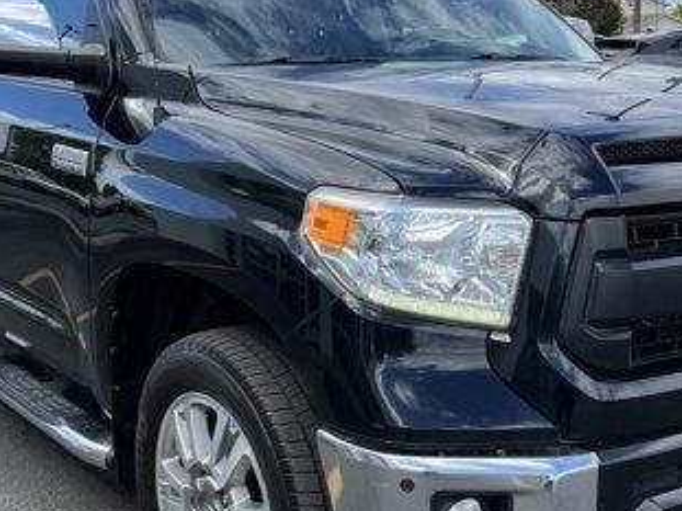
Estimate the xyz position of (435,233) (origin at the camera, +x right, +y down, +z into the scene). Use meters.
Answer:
(0.19, -0.04, 2.35)

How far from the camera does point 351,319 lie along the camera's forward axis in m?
2.34

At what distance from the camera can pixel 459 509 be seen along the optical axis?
7.58 ft

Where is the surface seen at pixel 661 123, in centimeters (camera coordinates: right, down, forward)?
(70, -29, 254)

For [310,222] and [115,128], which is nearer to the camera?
[310,222]

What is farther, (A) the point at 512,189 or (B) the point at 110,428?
(B) the point at 110,428

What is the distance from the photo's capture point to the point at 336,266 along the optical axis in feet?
7.88

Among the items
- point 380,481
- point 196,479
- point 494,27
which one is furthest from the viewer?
point 494,27

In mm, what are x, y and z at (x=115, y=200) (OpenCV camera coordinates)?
(-584, -142, 3069)

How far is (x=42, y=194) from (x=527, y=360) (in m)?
1.75

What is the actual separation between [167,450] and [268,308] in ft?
2.08

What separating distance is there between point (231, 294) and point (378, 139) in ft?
1.62

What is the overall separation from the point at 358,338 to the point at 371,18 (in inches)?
65.2

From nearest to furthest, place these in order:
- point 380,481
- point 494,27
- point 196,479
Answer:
point 380,481 → point 196,479 → point 494,27

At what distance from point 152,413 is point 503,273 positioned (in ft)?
3.52

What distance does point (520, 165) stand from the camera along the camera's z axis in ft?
7.82

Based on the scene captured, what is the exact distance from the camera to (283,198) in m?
2.54

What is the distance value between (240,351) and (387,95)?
692 mm

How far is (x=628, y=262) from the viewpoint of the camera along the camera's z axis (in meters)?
2.35

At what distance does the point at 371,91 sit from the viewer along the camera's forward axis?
2.83m

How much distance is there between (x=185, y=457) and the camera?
2878 millimetres

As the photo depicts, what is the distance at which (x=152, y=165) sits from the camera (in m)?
2.96
